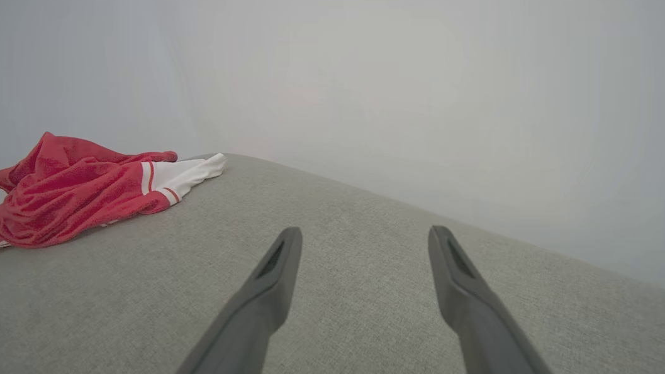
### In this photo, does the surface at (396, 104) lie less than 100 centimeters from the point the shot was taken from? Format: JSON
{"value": true}

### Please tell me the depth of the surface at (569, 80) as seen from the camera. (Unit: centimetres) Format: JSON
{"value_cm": 33.3}

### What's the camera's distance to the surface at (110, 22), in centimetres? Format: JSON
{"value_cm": 77.2}

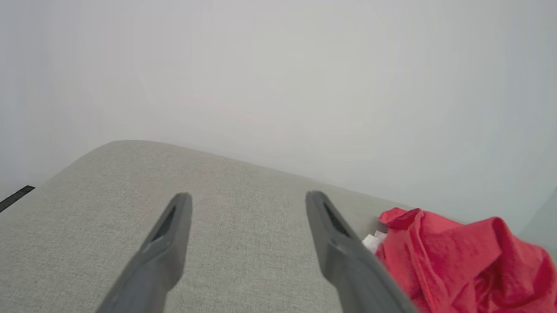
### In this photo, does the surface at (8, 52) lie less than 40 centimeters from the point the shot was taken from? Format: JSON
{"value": false}

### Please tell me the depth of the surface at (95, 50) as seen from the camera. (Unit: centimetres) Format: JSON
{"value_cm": 57.5}

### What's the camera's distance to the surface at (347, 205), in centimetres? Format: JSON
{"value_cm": 46.6}

